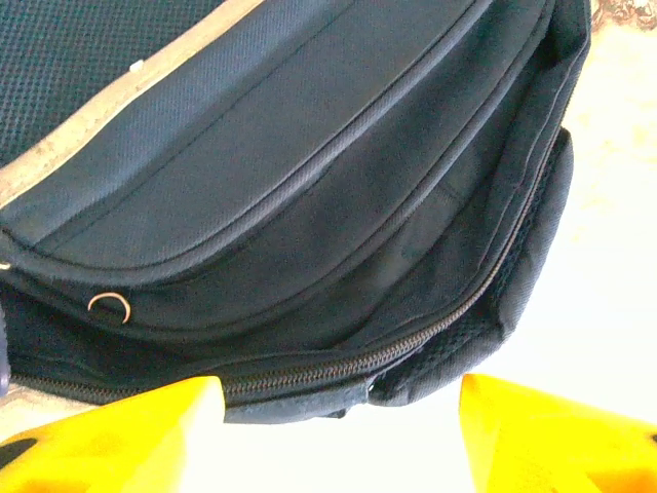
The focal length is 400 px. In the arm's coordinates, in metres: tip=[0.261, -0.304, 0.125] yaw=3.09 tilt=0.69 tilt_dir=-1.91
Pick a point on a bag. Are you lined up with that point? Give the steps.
Bag: pixel (339, 238)
Going straight down, the gripper lands at: (312, 381)
Error right in the image ≈ 0.011 m
Error up in the image ≈ 0.049 m
Image right, in the arm's axes = (cos(yaw), sin(yaw)) = (cos(3.09), sin(3.09)) = (-0.999, 0.052)
Image up, in the arm's axes = (-sin(yaw), cos(yaw)) = (-0.052, -0.999)
Move = error right × image right + error up × image up = 0.011 × (-0.999, 0.052) + 0.049 × (-0.052, -0.999) = (-0.014, -0.048) m
New position = tip + move = (0.261, -0.304) + (-0.014, -0.048) = (0.247, -0.352) m
Length of the move = √((-0.014)² + (-0.048)²) = 0.050 m
Lined up (within 0.02 m)? 0.050 ≥ 0.02, so no
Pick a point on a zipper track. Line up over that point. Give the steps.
Zipper track: pixel (345, 369)
Going straight down, the gripper lands at: (312, 381)
Error right in the image ≈ 0.011 m
Error up in the image ≈ 0.004 m
Image right, in the arm's axes = (cos(yaw), sin(yaw)) = (cos(3.09), sin(3.09)) = (-0.999, 0.052)
Image up, in the arm's axes = (-sin(yaw), cos(yaw)) = (-0.052, -0.999)
Move = error right × image right + error up × image up = 0.011 × (-0.999, 0.052) + 0.004 × (-0.052, -0.999) = (-0.011, -0.003) m
New position = tip + move = (0.261, -0.304) + (-0.011, -0.003) = (0.250, -0.307) m
Length of the move = √((-0.011)² + (-0.003)²) = 0.011 m
Already lined up (within 0.02 m)? 0.011 < 0.02, so yes
